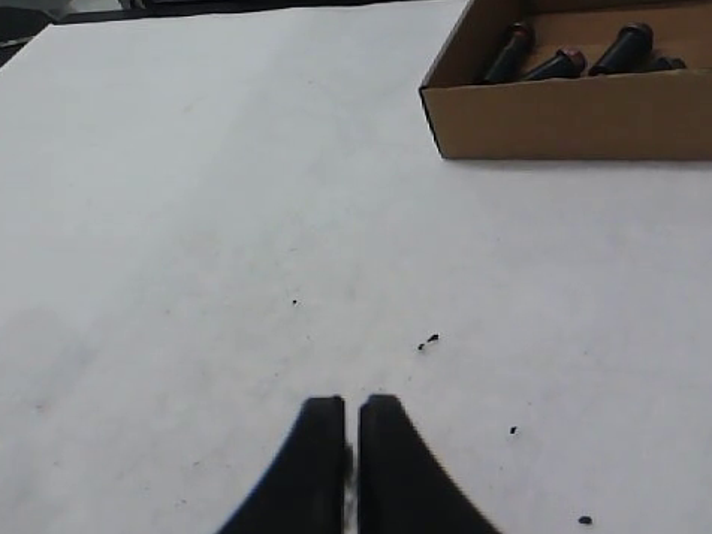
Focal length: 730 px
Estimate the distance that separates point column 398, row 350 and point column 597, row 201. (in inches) ~4.9 inches
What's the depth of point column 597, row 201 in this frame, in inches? ~14.4 inches
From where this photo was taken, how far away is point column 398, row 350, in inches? ~13.4 inches
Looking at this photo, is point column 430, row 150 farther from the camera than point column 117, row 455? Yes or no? yes
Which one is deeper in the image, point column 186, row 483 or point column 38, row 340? point column 38, row 340
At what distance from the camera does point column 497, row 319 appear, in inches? ~13.2 inches
